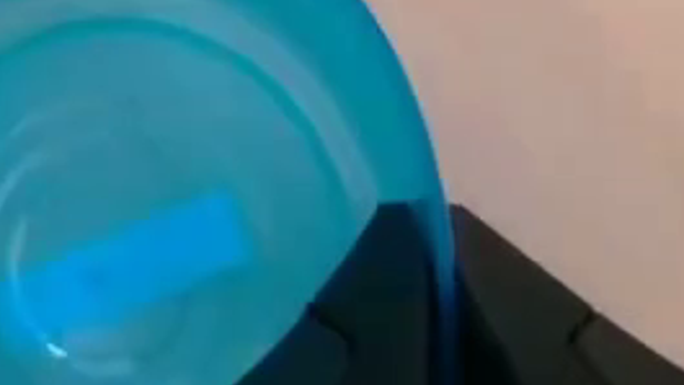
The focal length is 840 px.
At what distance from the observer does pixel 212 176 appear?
0.470 feet

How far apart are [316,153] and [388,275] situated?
59 mm

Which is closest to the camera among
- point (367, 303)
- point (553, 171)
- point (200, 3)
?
point (367, 303)

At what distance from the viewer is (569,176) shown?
0.199 metres

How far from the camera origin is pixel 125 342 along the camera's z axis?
14.3 centimetres

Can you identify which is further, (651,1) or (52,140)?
(651,1)

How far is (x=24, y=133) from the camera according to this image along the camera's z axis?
0.466 ft

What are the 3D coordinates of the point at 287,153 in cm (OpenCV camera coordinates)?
(-0.9, -0.7, 14.1)

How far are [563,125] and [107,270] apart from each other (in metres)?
0.113

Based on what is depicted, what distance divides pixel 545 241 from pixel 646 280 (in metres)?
0.025

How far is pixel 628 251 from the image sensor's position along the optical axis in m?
0.198

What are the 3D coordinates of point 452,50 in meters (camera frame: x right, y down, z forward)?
(0.027, -0.035, 0.203)

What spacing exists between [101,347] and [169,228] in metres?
0.022

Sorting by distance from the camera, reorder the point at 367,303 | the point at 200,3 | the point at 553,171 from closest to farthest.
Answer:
the point at 367,303, the point at 200,3, the point at 553,171

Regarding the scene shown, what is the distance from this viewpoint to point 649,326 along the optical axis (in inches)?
7.70

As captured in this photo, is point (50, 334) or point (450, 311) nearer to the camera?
point (450, 311)

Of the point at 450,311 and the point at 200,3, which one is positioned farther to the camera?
the point at 200,3

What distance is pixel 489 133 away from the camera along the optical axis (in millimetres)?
200

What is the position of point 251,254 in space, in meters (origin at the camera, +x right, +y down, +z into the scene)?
(-0.015, 0.010, 0.143)

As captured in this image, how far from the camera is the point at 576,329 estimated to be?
0.073m

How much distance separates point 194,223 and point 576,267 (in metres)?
0.097

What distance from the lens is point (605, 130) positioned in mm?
201

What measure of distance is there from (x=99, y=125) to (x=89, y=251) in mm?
21
